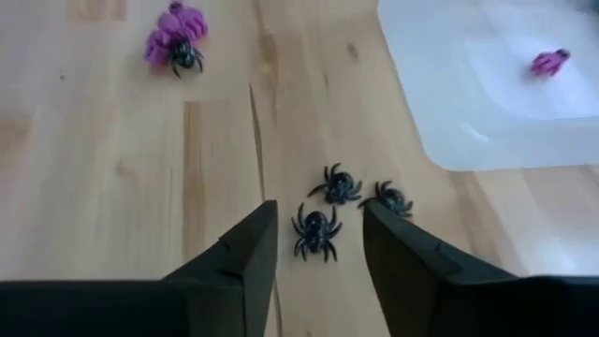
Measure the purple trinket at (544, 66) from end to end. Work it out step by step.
Actual size ≈ 3.2 cm
Edge pixels: (534, 77), (562, 49)
Size in pixels = √((562 − 534)² + (77 − 49)²) = 40 px
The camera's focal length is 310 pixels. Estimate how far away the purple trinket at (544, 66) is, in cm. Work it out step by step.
Depth = focal length × actual size ÷ size in pixels = 310 × 3.2 ÷ 40 = 24.8 cm
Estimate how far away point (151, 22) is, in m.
0.229
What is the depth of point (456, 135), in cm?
21.1
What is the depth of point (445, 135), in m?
0.209
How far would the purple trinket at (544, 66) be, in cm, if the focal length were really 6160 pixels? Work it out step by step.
Depth = focal length × actual size ÷ size in pixels = 6160 × 3.2 ÷ 40 = 492.8 cm
